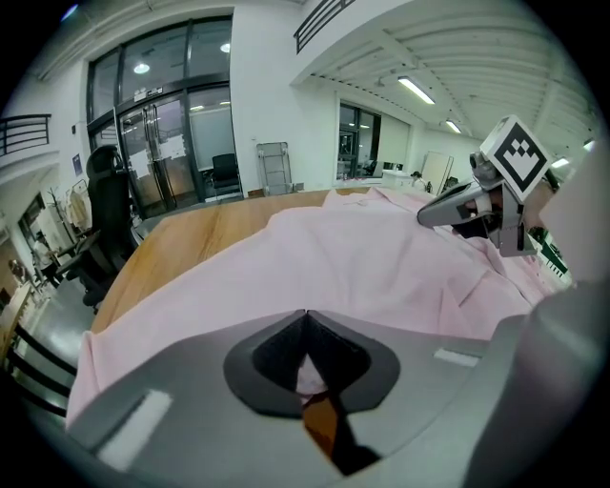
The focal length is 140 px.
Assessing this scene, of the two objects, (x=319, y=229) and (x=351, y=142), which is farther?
(x=351, y=142)

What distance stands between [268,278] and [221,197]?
3527 millimetres

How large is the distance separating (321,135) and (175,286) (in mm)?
3823

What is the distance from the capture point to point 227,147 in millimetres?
2577

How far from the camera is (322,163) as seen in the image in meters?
3.30

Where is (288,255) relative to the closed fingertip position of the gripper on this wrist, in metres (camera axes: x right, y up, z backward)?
(-0.025, 0.037, -0.055)

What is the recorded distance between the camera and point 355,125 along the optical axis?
334.3 centimetres

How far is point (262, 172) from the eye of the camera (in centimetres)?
280.0

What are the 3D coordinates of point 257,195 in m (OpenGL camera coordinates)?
(-1.027, 1.031, -3.081)

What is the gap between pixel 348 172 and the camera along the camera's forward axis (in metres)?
4.09

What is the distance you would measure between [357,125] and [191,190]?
15.484 ft

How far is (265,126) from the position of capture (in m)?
2.40

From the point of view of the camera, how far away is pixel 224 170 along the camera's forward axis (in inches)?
102.04

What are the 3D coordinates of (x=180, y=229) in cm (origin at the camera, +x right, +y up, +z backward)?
(-26.1, 2.6, -25.1)

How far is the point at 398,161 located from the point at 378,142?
1.36m

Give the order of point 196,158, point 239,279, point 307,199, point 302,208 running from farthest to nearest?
point 196,158 > point 307,199 > point 302,208 > point 239,279

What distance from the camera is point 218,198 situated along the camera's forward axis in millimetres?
2952

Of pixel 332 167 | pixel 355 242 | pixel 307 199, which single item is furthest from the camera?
pixel 332 167

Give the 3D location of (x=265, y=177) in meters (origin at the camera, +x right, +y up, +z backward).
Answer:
(-0.810, 1.364, -2.872)

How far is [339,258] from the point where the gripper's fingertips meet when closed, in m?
0.07

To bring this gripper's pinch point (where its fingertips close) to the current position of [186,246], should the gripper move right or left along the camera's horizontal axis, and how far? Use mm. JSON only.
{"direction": "left", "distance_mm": 202}

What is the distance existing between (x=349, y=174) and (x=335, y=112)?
1859 mm

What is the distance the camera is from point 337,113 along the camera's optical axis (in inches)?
107.65

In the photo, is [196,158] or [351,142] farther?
[351,142]

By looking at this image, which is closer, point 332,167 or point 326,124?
point 326,124

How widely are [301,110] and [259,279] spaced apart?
3.68 meters
